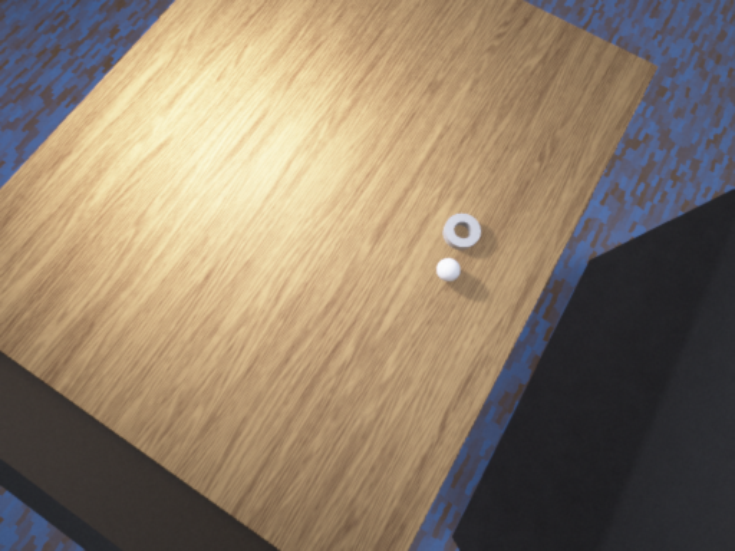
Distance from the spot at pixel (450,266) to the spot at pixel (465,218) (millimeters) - 103 mm
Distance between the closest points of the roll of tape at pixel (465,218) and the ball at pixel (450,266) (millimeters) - 28 mm
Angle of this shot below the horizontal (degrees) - 76 degrees
